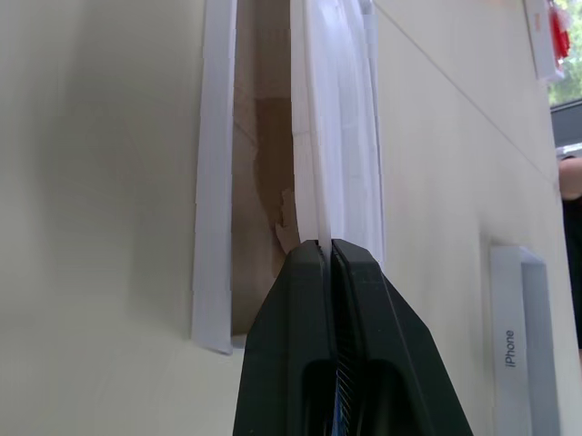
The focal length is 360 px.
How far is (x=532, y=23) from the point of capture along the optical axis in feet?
1.843

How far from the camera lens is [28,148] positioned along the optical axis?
92 mm

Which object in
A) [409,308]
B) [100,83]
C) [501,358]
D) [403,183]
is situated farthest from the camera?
[501,358]

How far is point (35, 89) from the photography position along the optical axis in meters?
0.095

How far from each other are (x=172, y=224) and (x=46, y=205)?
0.035m

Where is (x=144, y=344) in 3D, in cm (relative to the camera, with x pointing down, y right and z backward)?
(3.8, -4.5, -10.7)

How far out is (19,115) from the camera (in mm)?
92

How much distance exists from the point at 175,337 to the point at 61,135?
0.069 m

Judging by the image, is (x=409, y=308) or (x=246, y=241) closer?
(x=409, y=308)

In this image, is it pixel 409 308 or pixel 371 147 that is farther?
pixel 371 147

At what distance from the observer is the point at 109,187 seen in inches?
4.12

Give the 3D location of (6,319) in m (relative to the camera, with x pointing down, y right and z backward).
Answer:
(0.024, -0.070, -0.086)

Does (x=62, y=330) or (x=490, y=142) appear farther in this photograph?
(x=490, y=142)

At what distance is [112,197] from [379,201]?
112 mm

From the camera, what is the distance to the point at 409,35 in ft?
0.847

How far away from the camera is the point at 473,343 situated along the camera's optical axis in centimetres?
28.1

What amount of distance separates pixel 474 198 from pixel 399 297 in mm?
282

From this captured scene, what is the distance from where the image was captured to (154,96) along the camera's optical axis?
0.117m

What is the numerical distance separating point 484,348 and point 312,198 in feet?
0.909

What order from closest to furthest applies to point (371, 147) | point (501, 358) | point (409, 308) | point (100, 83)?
1. point (409, 308)
2. point (100, 83)
3. point (371, 147)
4. point (501, 358)

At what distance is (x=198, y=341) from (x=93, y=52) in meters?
0.096

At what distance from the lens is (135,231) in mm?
109

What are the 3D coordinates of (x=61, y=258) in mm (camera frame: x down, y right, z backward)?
(10, -62, -95)
